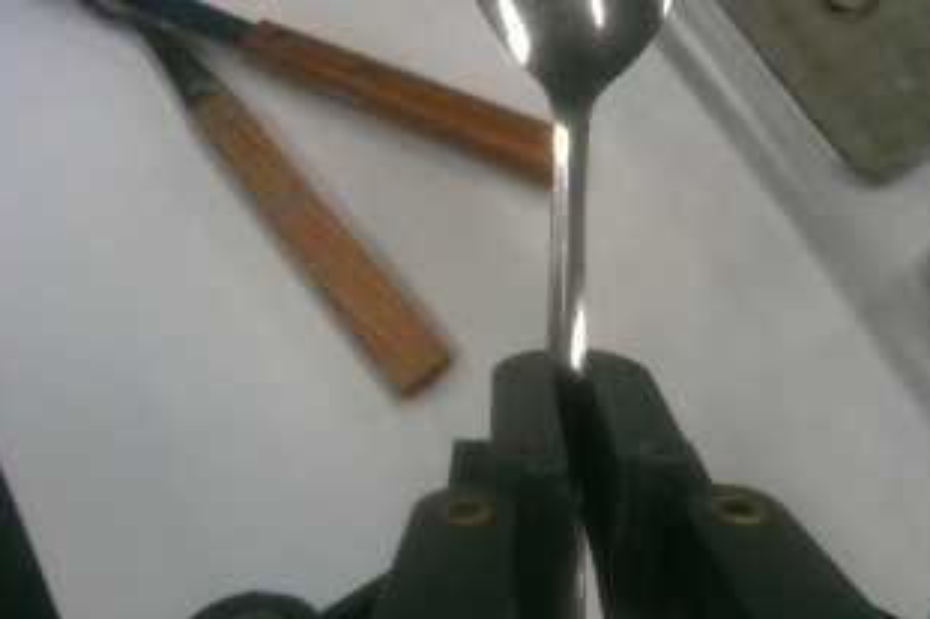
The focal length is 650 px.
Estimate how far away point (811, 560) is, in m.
0.061
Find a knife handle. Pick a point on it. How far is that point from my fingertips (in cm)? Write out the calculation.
Where the fingertips would meet: at (558, 397), depth ≈ 11.2 cm
Knife handle: at (426, 106), depth ≈ 17.8 cm
Ahead = object depth − fingertip depth = 17.8 − 11.2 = 6.6 cm
Right of the fingertips ≈ -3.1 cm
Down from the fingertips ≈ -7.6 cm
Total distance = √(ahead² + right² + down²) = √(6.6² + (-3.1)² + (-7.6)²) = 10.5 cm
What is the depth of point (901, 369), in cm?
17.3
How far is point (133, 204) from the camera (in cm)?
18.0
